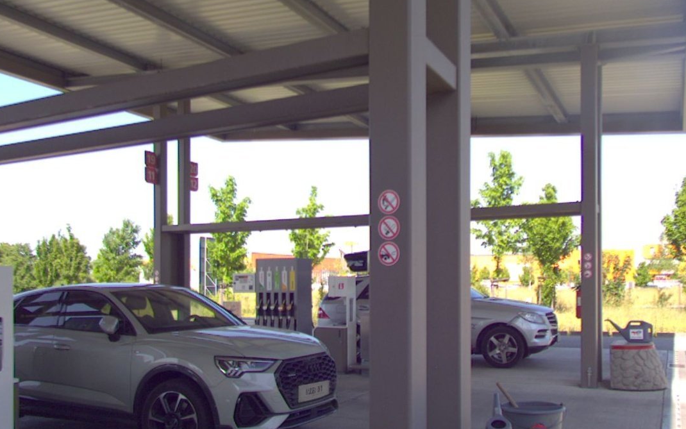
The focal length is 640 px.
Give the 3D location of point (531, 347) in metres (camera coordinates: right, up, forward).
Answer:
(3.26, -2.24, 10.96)

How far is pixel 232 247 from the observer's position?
96.4 ft

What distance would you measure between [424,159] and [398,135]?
15 cm

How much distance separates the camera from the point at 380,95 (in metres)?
2.82

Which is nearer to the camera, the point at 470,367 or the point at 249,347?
the point at 249,347

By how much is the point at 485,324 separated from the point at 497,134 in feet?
18.8

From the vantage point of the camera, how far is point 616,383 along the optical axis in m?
9.00

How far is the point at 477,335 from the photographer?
1133 cm

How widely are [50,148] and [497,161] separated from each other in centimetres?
2132

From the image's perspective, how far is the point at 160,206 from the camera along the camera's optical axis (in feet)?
41.3

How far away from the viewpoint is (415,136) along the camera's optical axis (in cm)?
268

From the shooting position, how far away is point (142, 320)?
585 centimetres

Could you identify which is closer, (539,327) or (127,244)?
(539,327)

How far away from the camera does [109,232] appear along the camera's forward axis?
132 feet

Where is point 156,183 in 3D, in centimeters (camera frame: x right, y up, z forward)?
(-368, 59, 1266)

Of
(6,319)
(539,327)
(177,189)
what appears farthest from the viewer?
(177,189)

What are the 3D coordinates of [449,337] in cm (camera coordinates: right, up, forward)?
(194, -217, 1150)

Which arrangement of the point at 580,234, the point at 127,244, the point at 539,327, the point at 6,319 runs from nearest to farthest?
1. the point at 6,319
2. the point at 539,327
3. the point at 580,234
4. the point at 127,244

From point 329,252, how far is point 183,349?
2984cm

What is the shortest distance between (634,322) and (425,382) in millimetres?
3083

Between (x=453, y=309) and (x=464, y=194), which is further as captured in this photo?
(x=464, y=194)

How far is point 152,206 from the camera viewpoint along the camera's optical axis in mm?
12506

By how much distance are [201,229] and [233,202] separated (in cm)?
1813
